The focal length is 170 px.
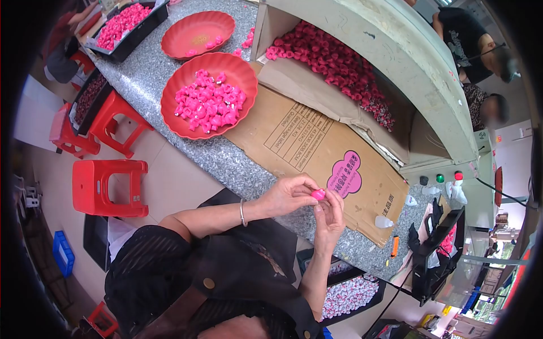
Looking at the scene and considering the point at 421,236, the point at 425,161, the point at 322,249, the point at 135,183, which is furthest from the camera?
the point at 135,183

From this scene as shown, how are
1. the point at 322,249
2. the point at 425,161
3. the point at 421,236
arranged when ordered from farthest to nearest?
the point at 421,236
the point at 425,161
the point at 322,249

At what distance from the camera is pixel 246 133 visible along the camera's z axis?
40.7 centimetres

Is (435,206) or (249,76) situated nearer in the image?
(249,76)

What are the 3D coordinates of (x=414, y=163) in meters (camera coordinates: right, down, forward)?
(0.404, -0.013, 0.407)

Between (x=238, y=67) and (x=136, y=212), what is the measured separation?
1.129 metres

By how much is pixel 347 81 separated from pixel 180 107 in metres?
0.476

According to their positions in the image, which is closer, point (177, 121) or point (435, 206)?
point (177, 121)

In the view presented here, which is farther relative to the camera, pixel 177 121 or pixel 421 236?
pixel 421 236

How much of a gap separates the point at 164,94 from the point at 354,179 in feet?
1.821

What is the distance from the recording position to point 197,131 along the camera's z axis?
381 mm

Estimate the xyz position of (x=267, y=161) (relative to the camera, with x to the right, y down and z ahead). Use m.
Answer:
(-0.029, -0.015, 0.411)

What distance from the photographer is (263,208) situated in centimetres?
33.0

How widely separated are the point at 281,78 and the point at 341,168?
0.291 meters

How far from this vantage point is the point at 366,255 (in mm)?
442

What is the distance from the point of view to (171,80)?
350 millimetres

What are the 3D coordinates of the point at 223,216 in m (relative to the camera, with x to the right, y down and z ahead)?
(-0.112, 0.097, 0.325)

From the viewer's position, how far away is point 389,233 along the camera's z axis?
1.480ft

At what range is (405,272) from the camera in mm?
454

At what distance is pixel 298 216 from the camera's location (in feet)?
1.372

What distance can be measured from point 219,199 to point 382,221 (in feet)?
1.704

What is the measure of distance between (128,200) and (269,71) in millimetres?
1107

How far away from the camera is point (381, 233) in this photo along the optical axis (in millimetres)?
442
